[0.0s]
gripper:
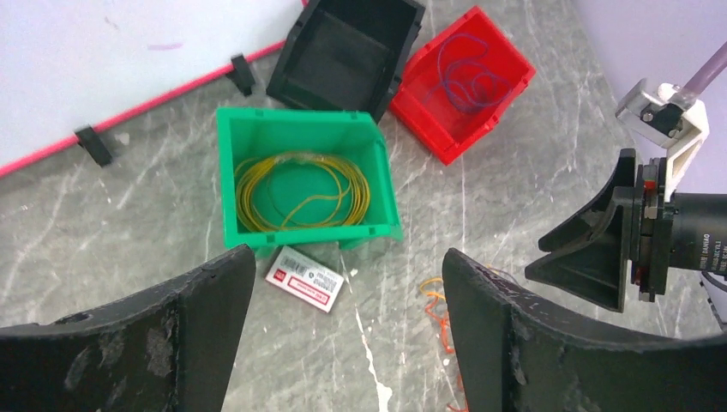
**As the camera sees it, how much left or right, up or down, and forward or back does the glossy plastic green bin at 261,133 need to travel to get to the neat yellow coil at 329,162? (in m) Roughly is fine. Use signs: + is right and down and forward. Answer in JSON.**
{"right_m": 0.06, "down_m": 0.02, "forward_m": 0.06}

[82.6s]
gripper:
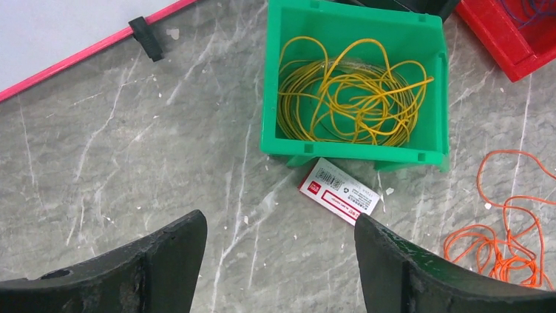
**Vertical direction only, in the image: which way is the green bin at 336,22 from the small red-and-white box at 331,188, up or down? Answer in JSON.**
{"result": "up"}

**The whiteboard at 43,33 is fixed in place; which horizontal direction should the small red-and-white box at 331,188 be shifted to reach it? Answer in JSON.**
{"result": "left"}

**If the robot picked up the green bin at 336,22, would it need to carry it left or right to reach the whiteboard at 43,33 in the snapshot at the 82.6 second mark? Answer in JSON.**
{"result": "left"}

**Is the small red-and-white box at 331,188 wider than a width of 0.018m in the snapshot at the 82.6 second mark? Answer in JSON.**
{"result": true}

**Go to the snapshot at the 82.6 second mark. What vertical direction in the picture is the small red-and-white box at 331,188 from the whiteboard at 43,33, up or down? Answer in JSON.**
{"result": "down"}

